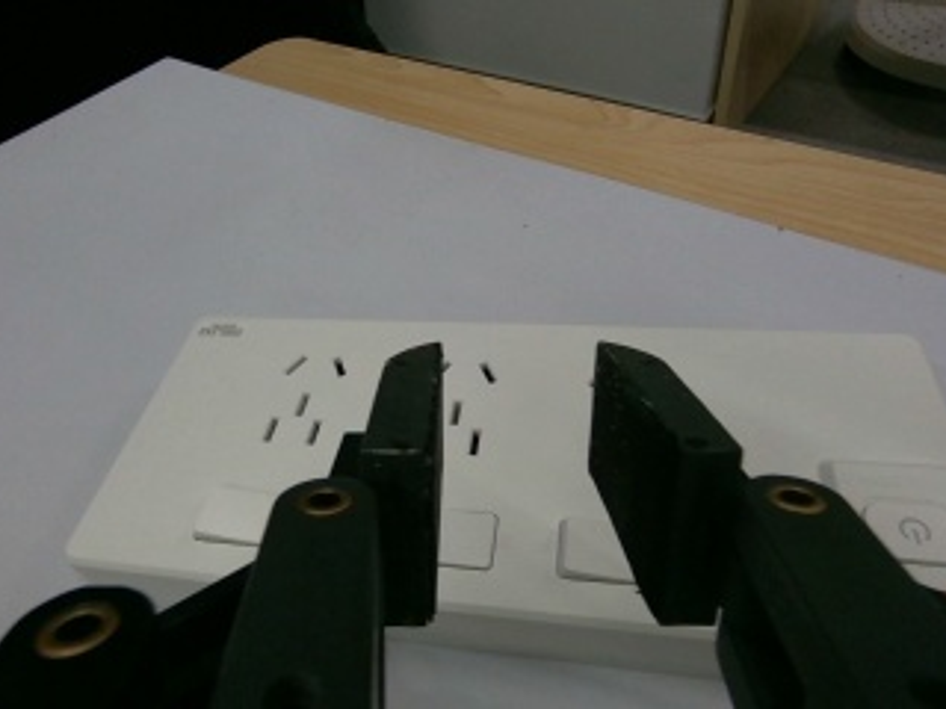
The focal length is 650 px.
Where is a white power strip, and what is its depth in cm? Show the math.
Location: (826, 400)
Opposite edges: (543, 653), (551, 328)
Size in the image = √((551 − 543)² + (653 − 328)²) = 325 px
Actual size ≈ 8.6 cm
Depth = focal length × actual size / size in the image = 650 × 8.6 / 325 = 17.2 cm
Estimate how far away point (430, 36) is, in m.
1.571
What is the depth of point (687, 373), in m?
0.170
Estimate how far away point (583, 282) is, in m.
0.234
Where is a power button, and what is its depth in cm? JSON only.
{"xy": [917, 530], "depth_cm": 13.2}
